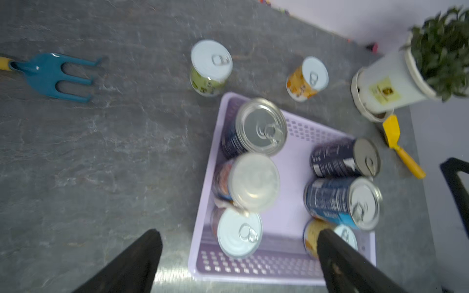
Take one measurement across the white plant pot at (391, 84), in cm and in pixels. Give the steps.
Actual size: about 13.4 cm
Edges: (389, 53), (401, 106)
Size in the image = sqrt((401 - 389)^2 + (106 - 53)^2) = 54 px
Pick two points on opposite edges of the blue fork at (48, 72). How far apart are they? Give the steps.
Actual size: about 6.8 cm
Edges: (46, 95), (50, 53)
Size in the image = sqrt((50 - 46)^2 + (95 - 53)^2) = 42 px
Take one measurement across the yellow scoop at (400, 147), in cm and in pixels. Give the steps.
Actual size: about 18.7 cm
Edges: (386, 119), (416, 177)
Size in the image = sqrt((416 - 386)^2 + (177 - 119)^2) = 65 px
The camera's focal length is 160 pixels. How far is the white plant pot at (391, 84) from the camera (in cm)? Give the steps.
Depth = focal length * actual size / size in the image = 160 * 13.4 / 54 = 39.7 cm
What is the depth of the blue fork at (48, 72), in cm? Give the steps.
Depth = focal length * actual size / size in the image = 160 * 6.8 / 42 = 25.9 cm
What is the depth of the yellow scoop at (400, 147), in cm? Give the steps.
Depth = focal length * actual size / size in the image = 160 * 18.7 / 65 = 46.0 cm
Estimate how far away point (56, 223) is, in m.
0.240
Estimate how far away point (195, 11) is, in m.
0.380
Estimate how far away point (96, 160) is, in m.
0.269
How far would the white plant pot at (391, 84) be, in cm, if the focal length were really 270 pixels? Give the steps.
Depth = focal length * actual size / size in the image = 270 * 13.4 / 54 = 67.0 cm
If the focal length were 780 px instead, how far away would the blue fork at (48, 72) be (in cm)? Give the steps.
Depth = focal length * actual size / size in the image = 780 * 6.8 / 42 = 126.3 cm
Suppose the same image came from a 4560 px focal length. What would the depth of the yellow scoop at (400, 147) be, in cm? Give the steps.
Depth = focal length * actual size / size in the image = 4560 * 18.7 / 65 = 1311.9 cm
